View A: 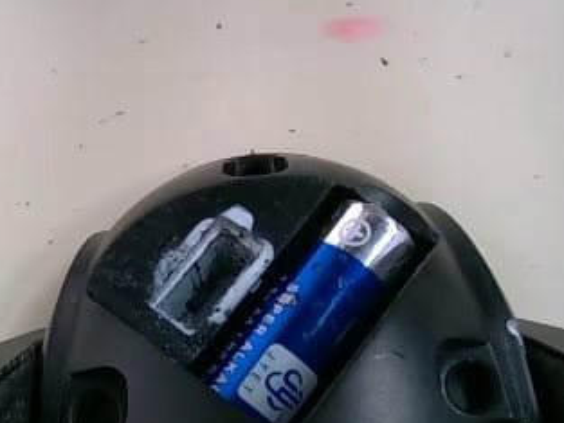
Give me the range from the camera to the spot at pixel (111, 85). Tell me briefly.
I'd say 12 cm.
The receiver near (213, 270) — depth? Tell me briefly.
8 cm from the camera.
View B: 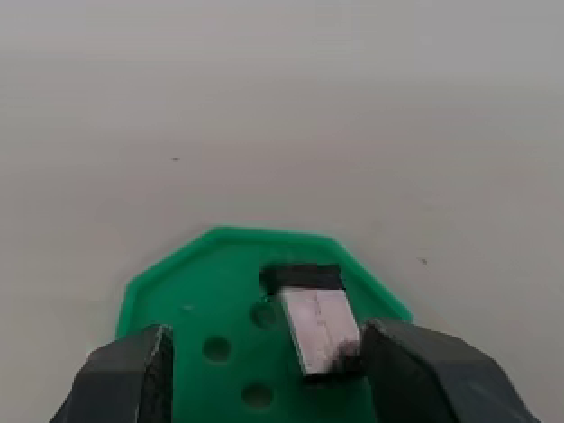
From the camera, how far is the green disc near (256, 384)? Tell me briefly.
11 cm.
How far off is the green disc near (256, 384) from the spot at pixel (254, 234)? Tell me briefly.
Around 3 cm, point to point.
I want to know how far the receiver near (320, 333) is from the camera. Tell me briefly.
Roughly 10 cm from the viewpoint.
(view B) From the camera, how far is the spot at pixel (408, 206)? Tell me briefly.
It's 13 cm away.
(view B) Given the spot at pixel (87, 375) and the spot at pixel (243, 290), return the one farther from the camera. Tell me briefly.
The spot at pixel (243, 290) is further.
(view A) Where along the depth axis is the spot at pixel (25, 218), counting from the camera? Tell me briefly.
It's about 11 cm away.
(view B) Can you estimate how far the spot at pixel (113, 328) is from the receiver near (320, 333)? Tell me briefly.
Best guess: 3 cm.
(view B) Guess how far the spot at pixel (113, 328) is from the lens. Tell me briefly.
The camera is 11 cm from the spot at pixel (113, 328).
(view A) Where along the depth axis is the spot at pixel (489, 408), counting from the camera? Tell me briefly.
The spot at pixel (489, 408) sits about 8 cm away.
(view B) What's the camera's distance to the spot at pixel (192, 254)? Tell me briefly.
Roughly 12 cm from the viewpoint.
